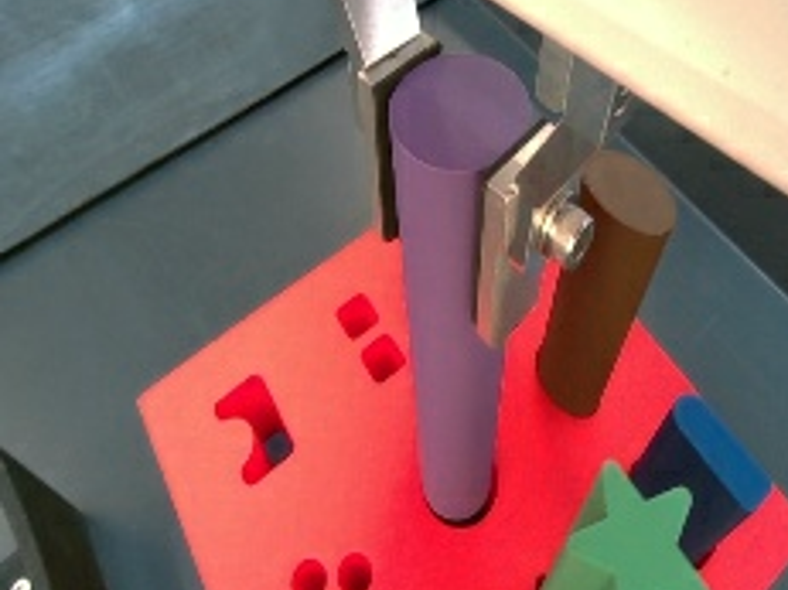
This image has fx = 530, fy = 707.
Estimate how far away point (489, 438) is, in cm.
20.1
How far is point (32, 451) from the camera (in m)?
0.31
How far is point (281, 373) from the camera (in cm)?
27.1
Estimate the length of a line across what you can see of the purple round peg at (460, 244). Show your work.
Actual size ≈ 15.1 cm
Opposite edges: (460, 56), (460, 520)
Size in pixels = 520 − 56 = 464 px
